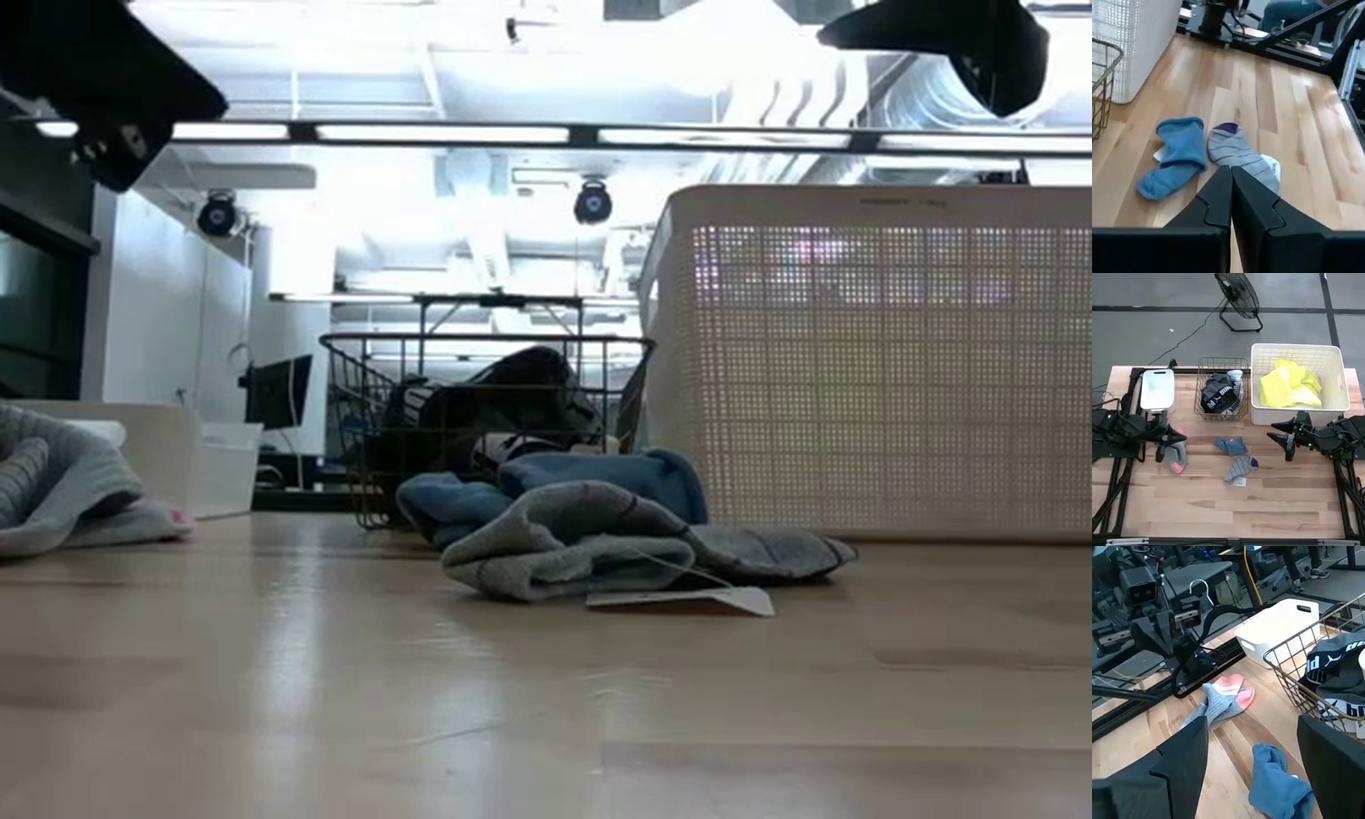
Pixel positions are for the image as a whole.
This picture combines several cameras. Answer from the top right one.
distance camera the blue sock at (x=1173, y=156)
About 31.5 centimetres
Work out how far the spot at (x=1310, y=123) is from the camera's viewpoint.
About 53.7 centimetres
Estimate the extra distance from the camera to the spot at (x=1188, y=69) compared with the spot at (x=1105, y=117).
About 17.2 centimetres
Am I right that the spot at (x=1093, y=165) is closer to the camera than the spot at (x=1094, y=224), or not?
No
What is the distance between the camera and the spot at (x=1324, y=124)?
About 55.0 centimetres
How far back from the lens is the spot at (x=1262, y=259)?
About 6.2 centimetres
